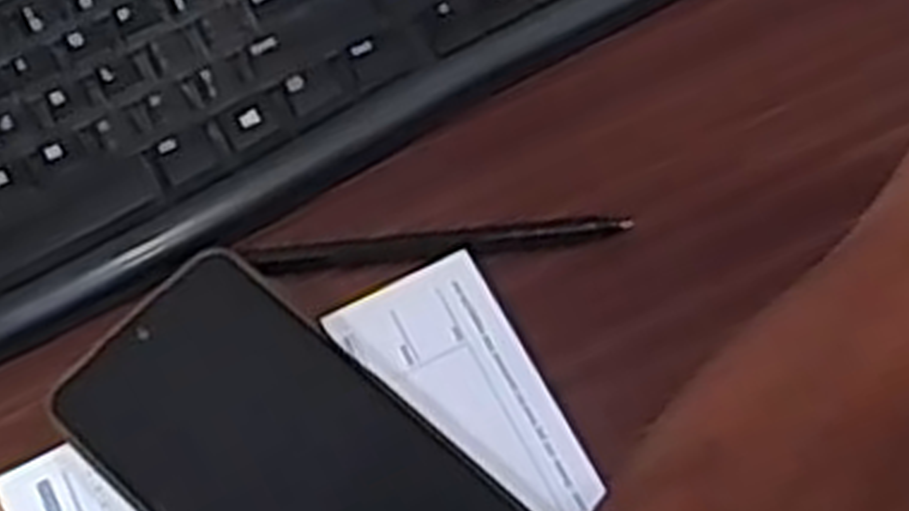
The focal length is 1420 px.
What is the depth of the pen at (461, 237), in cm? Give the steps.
Edges: (248, 263), (634, 225)
Real size parallel to the image plane ≈ 12.6 cm
Size in pixels = √((634 - 248)² + (263 - 225)²) = 388 px
Distance from the camera = focal length × real size / size in pixels = 1420 × 12.6 / 388 = 46.1 cm
